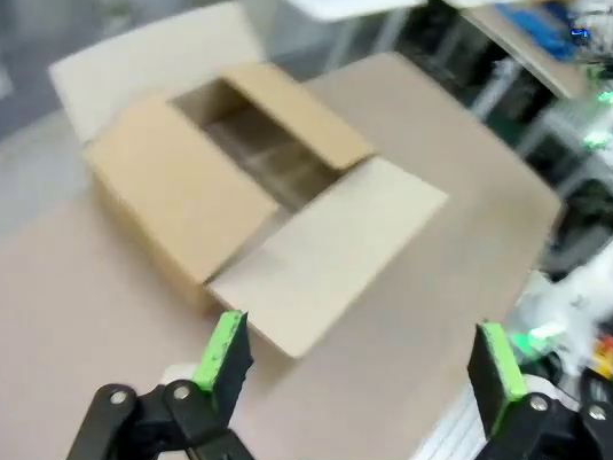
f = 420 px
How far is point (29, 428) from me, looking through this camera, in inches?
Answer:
15.2 in
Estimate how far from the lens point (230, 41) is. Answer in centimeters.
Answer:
61.1 cm
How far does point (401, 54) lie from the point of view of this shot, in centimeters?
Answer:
261.8 cm
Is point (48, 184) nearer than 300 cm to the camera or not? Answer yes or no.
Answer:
yes
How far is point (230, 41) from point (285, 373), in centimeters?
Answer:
50.1 cm
